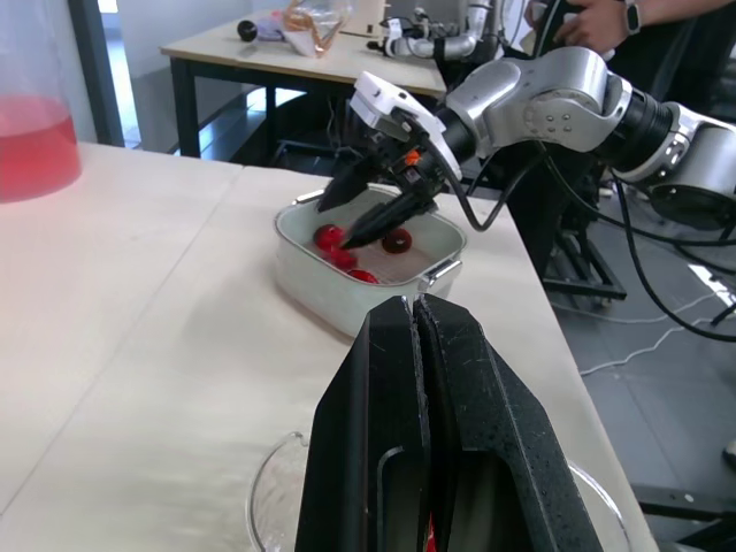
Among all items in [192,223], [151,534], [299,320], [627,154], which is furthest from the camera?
[192,223]

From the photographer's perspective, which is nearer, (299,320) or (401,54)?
(299,320)

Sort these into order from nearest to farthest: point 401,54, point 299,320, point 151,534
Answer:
point 151,534
point 299,320
point 401,54

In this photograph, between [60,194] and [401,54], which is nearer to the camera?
[60,194]

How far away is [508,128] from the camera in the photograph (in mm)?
349

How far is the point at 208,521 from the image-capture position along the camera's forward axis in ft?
0.844

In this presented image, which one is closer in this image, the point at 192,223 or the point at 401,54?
the point at 192,223

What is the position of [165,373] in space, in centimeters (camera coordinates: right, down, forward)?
(-15.6, 7.5, 34.3)

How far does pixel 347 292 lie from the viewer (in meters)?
0.350

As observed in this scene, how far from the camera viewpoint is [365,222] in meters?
0.369

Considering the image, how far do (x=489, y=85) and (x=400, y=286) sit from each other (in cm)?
17.2

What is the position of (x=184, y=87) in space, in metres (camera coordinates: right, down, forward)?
(-0.475, -0.478, 1.154)

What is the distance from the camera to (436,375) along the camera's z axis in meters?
0.067

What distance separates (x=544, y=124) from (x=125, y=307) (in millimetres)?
376

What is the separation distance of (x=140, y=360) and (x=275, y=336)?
10.5 centimetres

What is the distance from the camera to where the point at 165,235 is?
19.45 inches

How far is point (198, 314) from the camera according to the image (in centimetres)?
39.9

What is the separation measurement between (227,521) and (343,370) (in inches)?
9.41

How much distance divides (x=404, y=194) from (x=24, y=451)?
303 mm

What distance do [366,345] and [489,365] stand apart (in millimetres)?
19

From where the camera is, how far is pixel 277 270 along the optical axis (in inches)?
15.98

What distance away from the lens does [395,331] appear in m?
0.076

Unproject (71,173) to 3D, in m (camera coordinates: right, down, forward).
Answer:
(-0.374, -0.127, 0.562)
